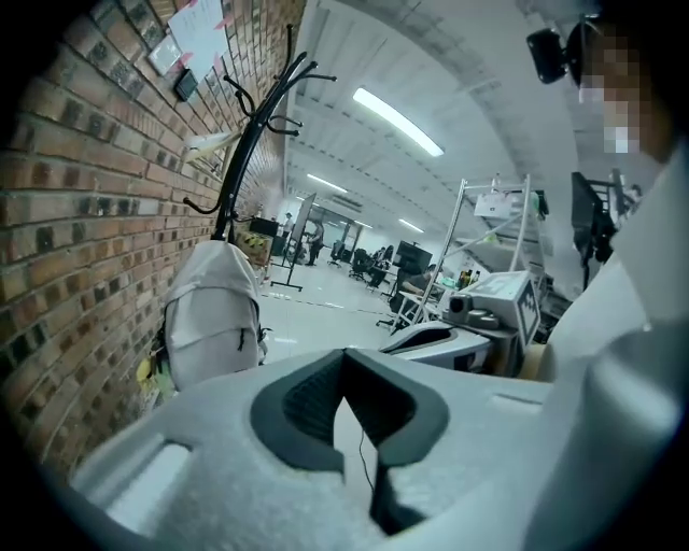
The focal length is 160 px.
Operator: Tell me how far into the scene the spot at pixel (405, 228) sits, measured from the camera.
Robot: 4.391 m
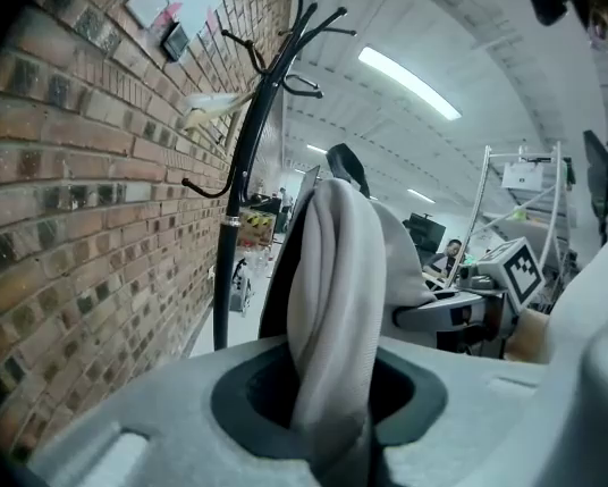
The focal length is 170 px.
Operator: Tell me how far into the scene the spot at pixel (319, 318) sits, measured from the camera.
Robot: 0.077 m
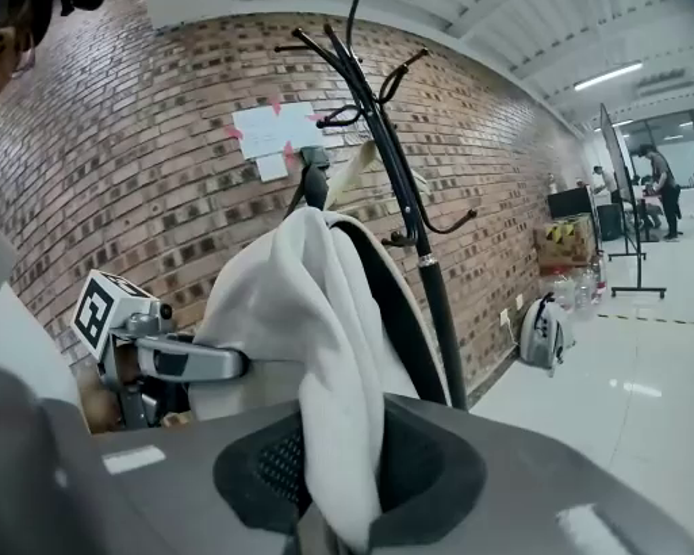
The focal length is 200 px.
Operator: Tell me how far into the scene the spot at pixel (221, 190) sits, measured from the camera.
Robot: 0.586 m
